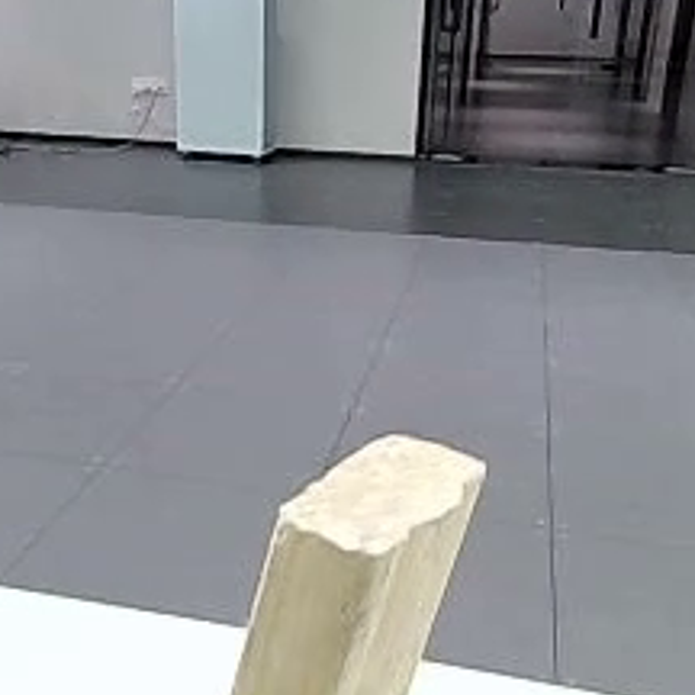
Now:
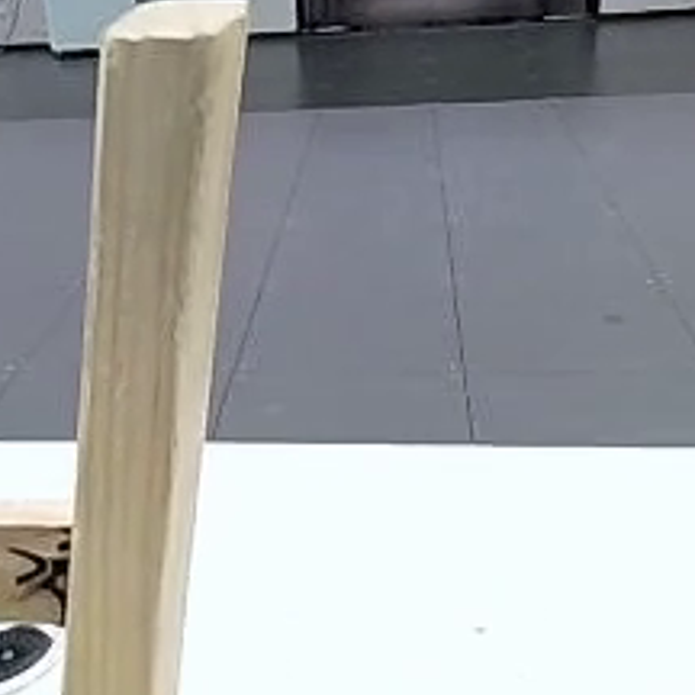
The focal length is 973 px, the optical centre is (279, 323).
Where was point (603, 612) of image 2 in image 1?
out of view
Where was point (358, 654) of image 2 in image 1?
out of view
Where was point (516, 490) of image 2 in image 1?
out of view
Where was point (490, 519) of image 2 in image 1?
out of view
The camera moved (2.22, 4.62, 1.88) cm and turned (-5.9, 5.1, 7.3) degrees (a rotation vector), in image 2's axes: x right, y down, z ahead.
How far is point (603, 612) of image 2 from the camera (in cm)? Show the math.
In image 1: out of view, so can't triangulate
Estimated depth ≈ 35.2 cm
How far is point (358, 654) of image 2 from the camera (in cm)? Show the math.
In image 1: out of view, so can't triangulate
Estimated depth ≈ 34.1 cm
